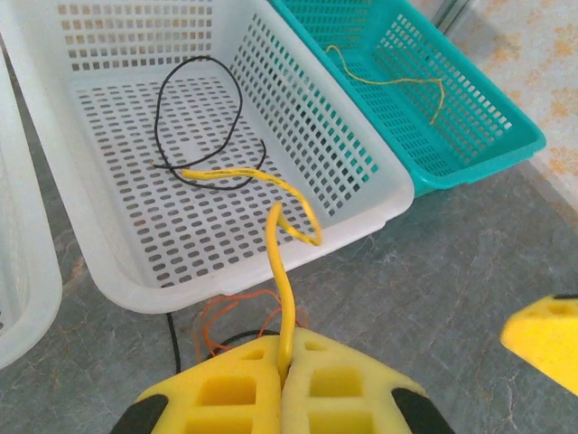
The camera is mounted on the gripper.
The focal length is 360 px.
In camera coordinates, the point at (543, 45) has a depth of 0.575 metres.
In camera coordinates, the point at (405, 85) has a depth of 0.573 metres.
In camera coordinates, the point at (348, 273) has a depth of 0.373 metres.
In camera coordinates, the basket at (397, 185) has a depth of 0.313 metres.
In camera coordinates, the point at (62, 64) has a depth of 0.366 metres.
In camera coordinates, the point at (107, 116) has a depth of 0.374 metres.
